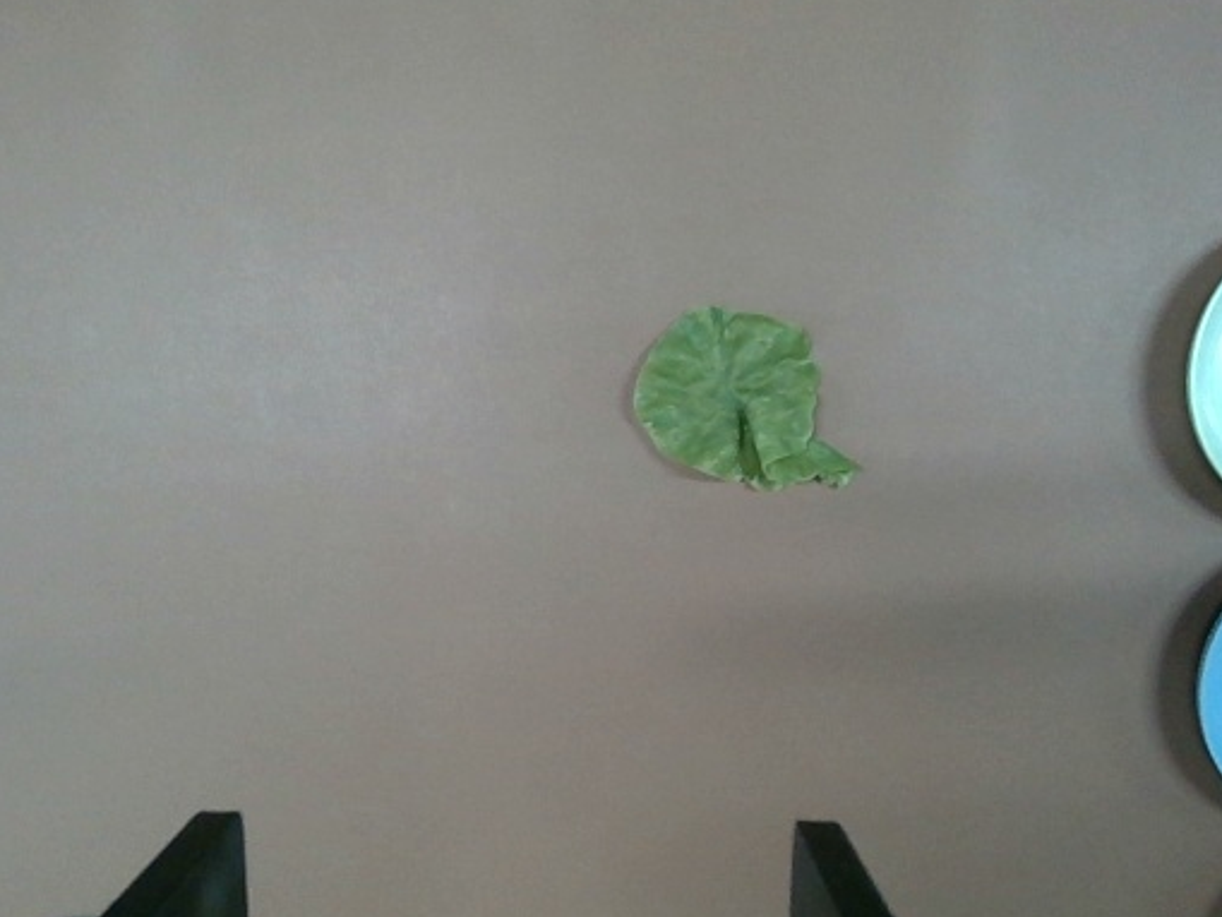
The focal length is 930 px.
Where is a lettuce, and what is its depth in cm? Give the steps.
Location: (733, 399)
Edges: (632, 398), (819, 398)
Size in the image = 819 - 632 = 187 px
Actual size ≈ 11.8 cm
Distance from the camera = focal length × actual size / size in the image = 930 × 11.8 / 187 = 58.7 cm
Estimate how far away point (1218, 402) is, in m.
0.571
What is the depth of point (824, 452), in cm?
59.3
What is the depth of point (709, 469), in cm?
59.3
